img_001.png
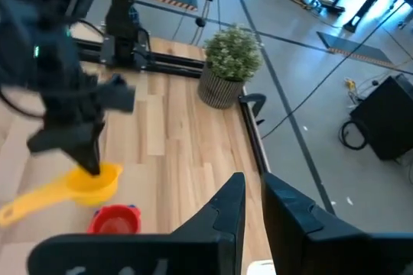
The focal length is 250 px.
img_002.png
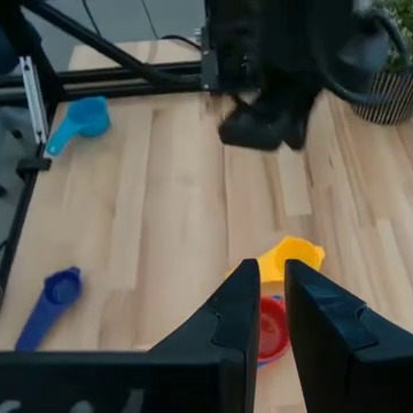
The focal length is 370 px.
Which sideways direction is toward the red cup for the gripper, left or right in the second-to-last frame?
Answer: Left.
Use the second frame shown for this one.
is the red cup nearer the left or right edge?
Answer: Right.
